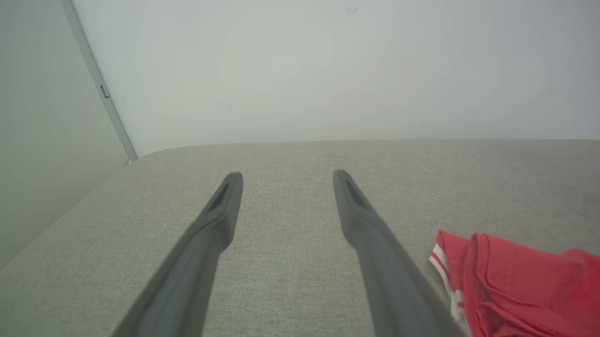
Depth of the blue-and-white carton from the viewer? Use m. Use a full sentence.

I'd need a view that shows the blue-and-white carton, and this one doesn't.

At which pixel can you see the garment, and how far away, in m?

(515, 281), 0.155 m

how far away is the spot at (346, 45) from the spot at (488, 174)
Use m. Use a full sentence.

distance from the spot at (488, 174) to the spot at (346, 45) is roughly 0.407 m

